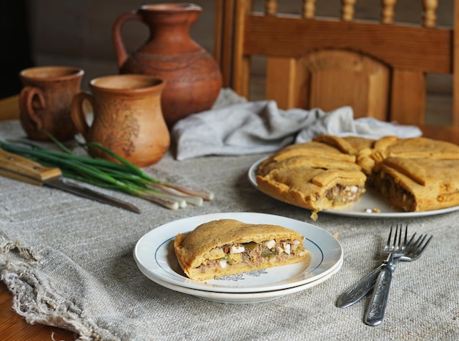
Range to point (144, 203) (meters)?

1.13 meters

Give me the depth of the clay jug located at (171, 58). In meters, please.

1.38 meters

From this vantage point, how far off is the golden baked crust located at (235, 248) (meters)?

0.92 meters

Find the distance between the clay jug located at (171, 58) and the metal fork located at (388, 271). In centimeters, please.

56 centimeters

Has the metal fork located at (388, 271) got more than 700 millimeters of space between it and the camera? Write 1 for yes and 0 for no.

1

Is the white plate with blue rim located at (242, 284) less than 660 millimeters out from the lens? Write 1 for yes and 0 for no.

0

